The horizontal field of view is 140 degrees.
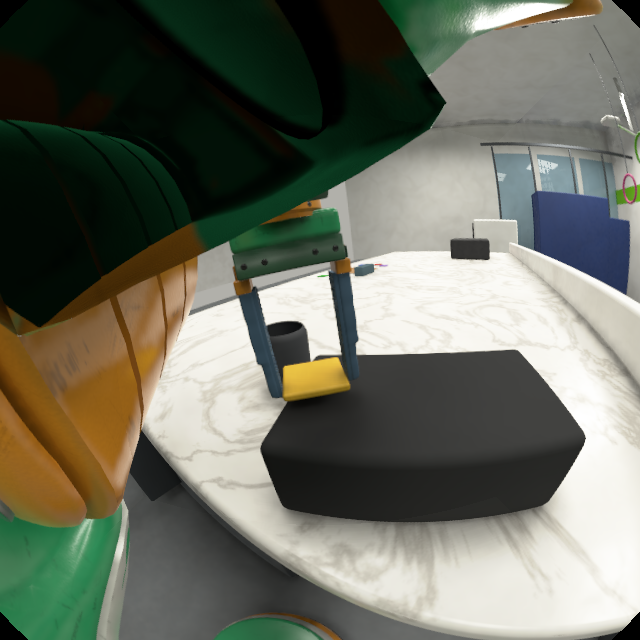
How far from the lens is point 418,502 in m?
0.17

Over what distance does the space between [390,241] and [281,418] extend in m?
6.07

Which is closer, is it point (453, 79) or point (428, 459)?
point (428, 459)

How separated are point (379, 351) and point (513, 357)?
12.59 inches

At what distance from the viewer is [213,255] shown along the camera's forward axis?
8525 millimetres

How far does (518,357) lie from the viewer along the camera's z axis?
248mm

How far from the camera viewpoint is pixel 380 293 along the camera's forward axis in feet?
3.53

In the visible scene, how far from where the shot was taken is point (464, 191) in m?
4.39

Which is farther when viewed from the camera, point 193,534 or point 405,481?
point 193,534

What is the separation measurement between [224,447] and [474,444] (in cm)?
30.5

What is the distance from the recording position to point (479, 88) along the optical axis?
7.633 feet

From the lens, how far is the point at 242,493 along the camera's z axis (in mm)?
238

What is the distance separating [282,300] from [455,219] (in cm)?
508.9

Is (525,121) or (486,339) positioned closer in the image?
(486,339)

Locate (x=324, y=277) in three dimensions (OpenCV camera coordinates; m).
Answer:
(0.029, -0.278, 1.691)

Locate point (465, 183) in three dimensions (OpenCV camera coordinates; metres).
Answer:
(3.015, -2.828, 4.312)

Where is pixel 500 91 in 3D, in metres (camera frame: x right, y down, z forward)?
(2.824, -3.574, 2.230)

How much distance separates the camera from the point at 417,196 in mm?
5011

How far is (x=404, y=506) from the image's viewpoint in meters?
0.17

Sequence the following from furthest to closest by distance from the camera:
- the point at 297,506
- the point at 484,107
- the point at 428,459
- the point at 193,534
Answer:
the point at 484,107, the point at 193,534, the point at 297,506, the point at 428,459

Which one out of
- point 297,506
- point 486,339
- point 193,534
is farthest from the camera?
point 193,534

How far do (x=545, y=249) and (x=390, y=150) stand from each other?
4.61 metres

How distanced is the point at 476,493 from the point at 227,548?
1107 millimetres
